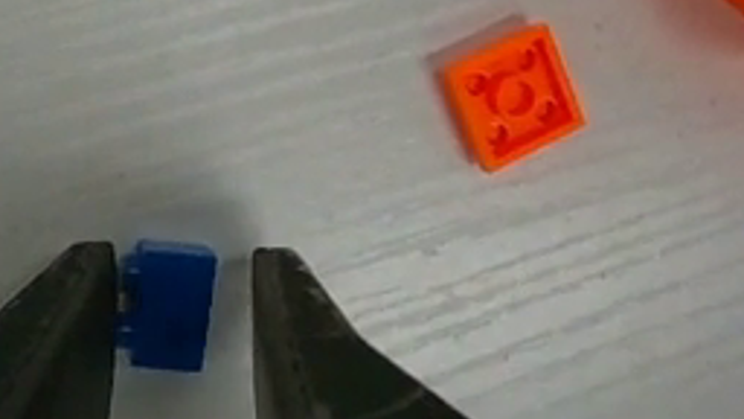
If this photo were flipped left to right, would the small orange brick at pixel [510, 94] appear to the left or right of the small blue brick at pixel [167, 277]?
Answer:
left
Does a tool sliding straight from the small blue brick at pixel [167, 277] to the small orange brick at pixel [510, 94] move toward the image's right edge?
Answer:
yes
To crop the small orange brick at pixel [510, 94] out of the photo while keeping the small blue brick at pixel [167, 277], which edge should you trim from: bottom or top?
Answer:
top
In a Cartesian frame with y pointing up over the image, would subtracting the y of the small blue brick at pixel [167, 277] from the y of the small orange brick at pixel [510, 94] give a negative or positive number?
Answer:
positive
